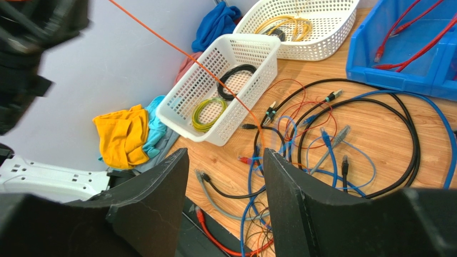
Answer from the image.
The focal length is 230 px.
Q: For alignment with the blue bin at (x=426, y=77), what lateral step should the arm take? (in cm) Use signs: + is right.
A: 35
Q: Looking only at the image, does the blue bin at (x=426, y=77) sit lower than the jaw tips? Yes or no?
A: No
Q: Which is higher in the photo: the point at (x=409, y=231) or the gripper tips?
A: The gripper tips
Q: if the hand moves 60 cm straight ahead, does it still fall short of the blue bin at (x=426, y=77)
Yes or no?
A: No
